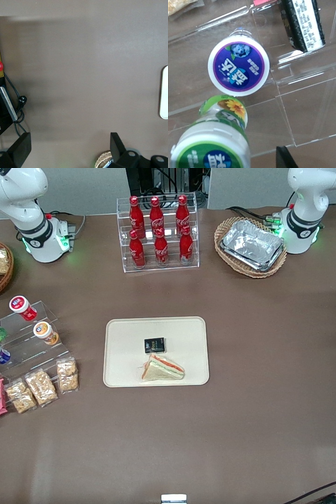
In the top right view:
Question: How far in the gripper's pointing direction does the blue-lidded bottle @ x=239, y=65 lie beyond the fingertips?
(A) 3.2 inches
(B) 2.2 inches
(C) 1.5 inches
(D) 1.0 inches
Answer: D

Question: Check the distance from my fingertips to the green gum @ x=212, y=160.
(A) 1.0 inches
(B) 2.2 inches
(C) 0.5 inches
Answer: A

Question: Tell me the horizontal and vertical moves to align the end effector with the blue-lidded bottle @ x=239, y=65.
(A) 0.6 inches to the right and 2.5 inches down
(B) 0.6 inches to the right and 2.5 inches up
Answer: B

